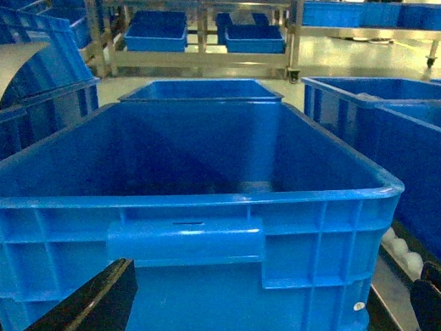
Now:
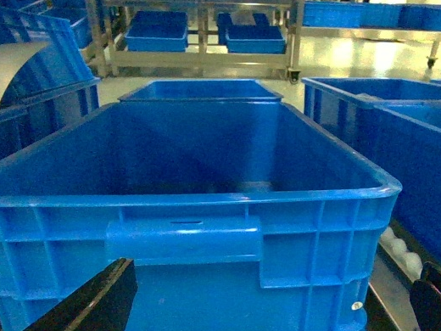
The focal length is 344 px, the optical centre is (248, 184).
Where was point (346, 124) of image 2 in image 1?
[346, 124]
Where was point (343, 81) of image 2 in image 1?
[343, 80]
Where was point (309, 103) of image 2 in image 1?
[310, 103]
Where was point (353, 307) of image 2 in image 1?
[355, 308]
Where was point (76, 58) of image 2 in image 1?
[76, 58]
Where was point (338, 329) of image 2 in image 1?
[340, 330]
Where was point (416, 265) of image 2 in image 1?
[417, 264]
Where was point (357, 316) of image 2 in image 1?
[359, 316]
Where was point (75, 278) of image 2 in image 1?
[76, 280]
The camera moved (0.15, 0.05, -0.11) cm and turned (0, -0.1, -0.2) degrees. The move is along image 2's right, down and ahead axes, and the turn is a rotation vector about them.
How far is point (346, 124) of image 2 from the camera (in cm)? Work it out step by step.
Match in image 1: (346, 124)
Lens distortion: small
Corrected for the turn = (346, 124) rotated by (0, 0.1, 0.2) degrees = (347, 124)
Parallax in x = 347 − 346 = 1 px, too small to triangulate
Depth by eye ≈ 75.8 cm
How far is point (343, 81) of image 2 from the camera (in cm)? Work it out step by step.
Match in image 1: (343, 80)
Lens distortion: small
Corrected for the turn = (343, 80) rotated by (0, 0.1, 0.2) degrees = (344, 80)
Parallax in x = 344 − 343 = 1 px, too small to triangulate
Depth by eye ≈ 104.4 cm
